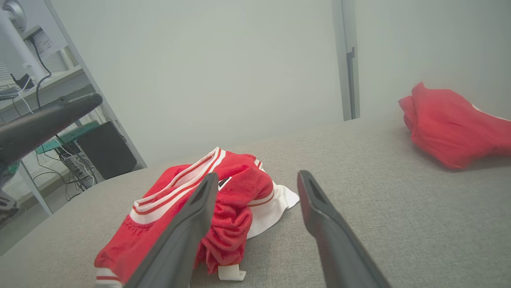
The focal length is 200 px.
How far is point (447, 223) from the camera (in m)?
0.19
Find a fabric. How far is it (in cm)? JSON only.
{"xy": [458, 133], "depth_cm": 23.9}
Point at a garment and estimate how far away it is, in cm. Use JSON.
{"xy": [261, 207], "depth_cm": 24.0}
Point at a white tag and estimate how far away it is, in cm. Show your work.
Location: (229, 273)
Edges: (218, 272), (246, 272)
Size in pixels = 246 - 218 = 28 px
True size ≈ 3.0 cm
Distance = focal length · true size / size in pixels = 200 · 3.0 / 28 = 21.4 cm
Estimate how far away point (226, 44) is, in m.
0.68
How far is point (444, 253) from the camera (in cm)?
17.1
